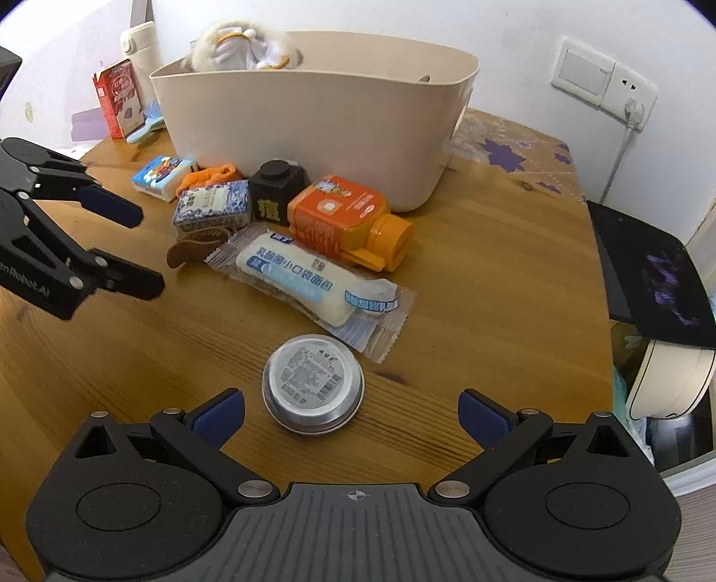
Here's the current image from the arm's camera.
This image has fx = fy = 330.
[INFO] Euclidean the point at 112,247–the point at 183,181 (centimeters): 9
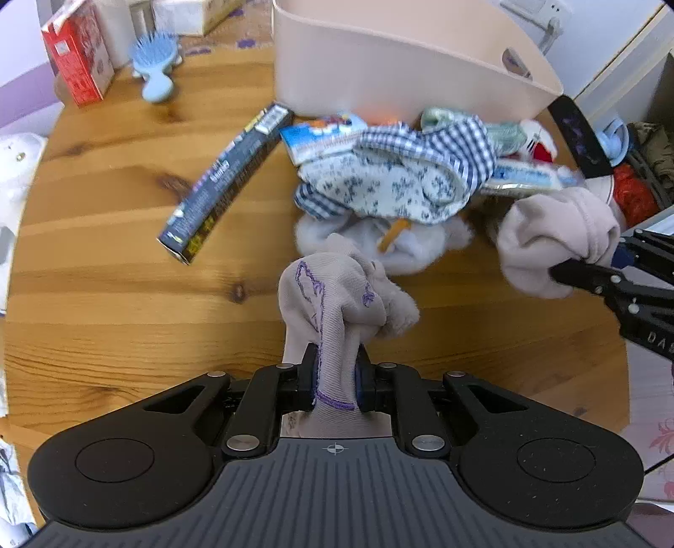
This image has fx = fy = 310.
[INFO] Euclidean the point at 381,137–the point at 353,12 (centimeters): 26
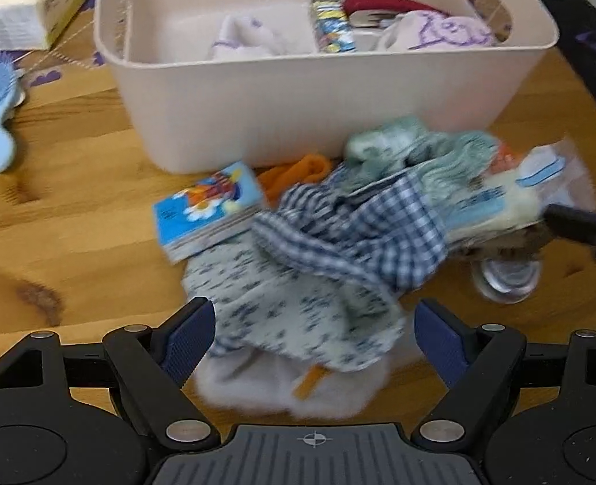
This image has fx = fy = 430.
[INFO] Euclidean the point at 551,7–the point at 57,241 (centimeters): 74
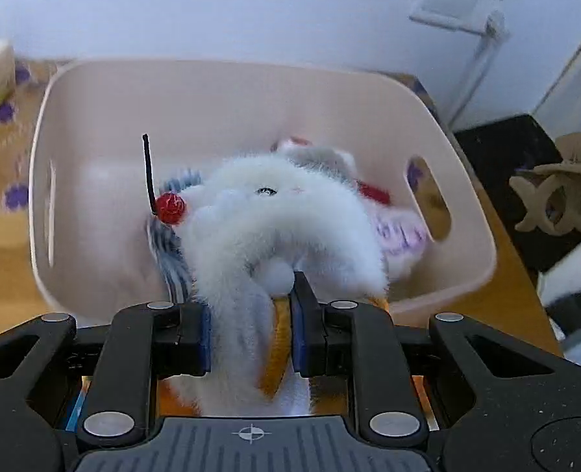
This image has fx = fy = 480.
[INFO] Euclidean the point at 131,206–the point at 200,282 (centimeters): 27
